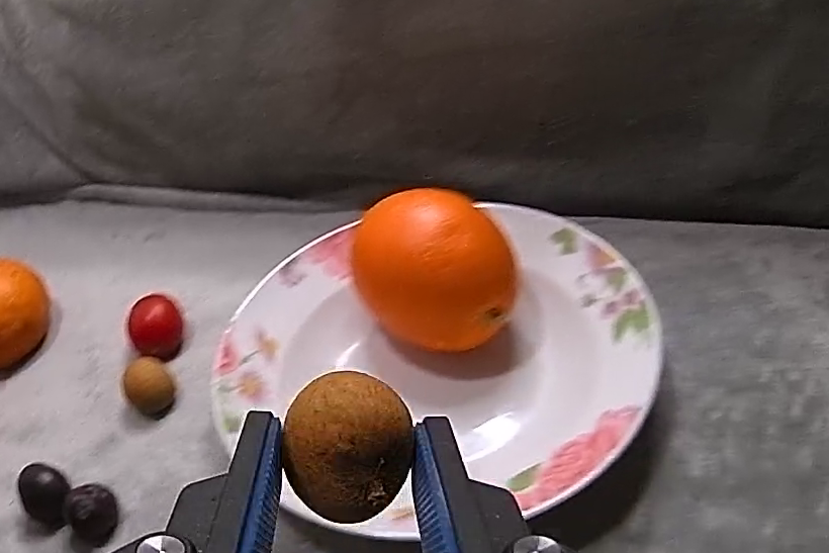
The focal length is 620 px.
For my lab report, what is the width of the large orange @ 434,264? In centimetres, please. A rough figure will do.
7cm, roughly.

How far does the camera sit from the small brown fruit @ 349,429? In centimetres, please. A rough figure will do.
11cm.

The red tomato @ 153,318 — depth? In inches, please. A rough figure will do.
12in from the camera.

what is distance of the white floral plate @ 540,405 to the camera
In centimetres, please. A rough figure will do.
That's 23cm.

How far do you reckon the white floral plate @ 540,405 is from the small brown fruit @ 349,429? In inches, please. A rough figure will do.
It's about 6in.

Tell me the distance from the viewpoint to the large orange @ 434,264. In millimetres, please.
About 237mm.

